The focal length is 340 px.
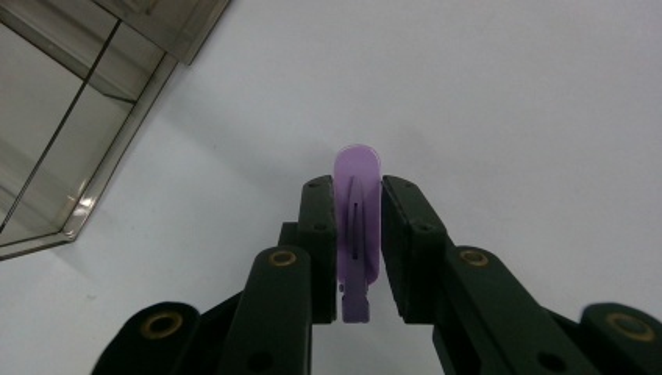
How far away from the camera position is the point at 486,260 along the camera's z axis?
0.071 meters

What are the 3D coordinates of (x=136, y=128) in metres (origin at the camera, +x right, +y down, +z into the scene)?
(-0.079, -0.024, 0.138)

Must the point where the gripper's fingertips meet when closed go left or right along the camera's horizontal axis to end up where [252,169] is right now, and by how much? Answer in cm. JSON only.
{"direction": "left", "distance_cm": 4.0}

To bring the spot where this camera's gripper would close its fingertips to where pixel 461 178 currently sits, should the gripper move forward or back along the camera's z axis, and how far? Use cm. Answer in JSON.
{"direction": "forward", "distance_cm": 2.0}

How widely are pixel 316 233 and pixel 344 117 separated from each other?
2.77 inches

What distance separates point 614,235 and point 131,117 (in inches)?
7.70

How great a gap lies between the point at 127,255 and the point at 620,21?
8.43 inches

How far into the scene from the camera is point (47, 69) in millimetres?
139

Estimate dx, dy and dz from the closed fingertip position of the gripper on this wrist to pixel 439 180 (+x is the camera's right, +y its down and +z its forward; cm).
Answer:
(3.4, -0.9, 2.0)

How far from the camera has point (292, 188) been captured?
0.136m

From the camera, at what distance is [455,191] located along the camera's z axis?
13.2 cm

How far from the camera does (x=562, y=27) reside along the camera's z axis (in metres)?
0.127

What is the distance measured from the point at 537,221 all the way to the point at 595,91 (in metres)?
0.054

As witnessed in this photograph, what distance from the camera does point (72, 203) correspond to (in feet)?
0.462

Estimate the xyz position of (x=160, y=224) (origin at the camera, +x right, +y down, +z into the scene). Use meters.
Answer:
(-0.070, 0.015, 0.139)

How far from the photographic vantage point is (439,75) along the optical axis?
131 millimetres

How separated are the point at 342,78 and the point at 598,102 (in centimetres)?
9.8

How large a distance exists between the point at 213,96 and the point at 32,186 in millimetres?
87

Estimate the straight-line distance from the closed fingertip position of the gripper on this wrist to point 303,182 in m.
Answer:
0.031

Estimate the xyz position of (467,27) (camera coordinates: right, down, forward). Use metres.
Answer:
(0.053, -0.061, 0.129)

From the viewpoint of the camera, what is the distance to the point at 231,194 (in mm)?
137

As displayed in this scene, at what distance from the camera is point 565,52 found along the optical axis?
0.419 feet
